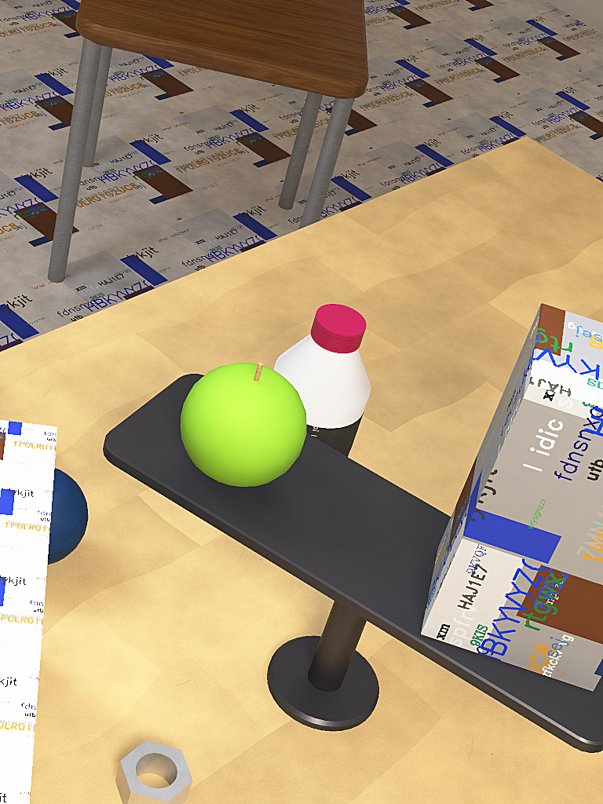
How far is point 148,785 from where the picture was taken?
about 70.7 cm
How much farther away does point 289,368 sit than the box seen at 533,516?
about 20.8 cm
Tell me the distance between point 366,560 and the box seen at 533,516.
about 11.4 cm
how far between the nut seen at 157,765 and point 436,631
about 16.1 cm
distance camera the nut seen at 157,765
about 70.9 cm
please estimate depth for point 436,631
about 66.5 cm
Point 289,368 from point 319,338, distance?
about 2.8 cm
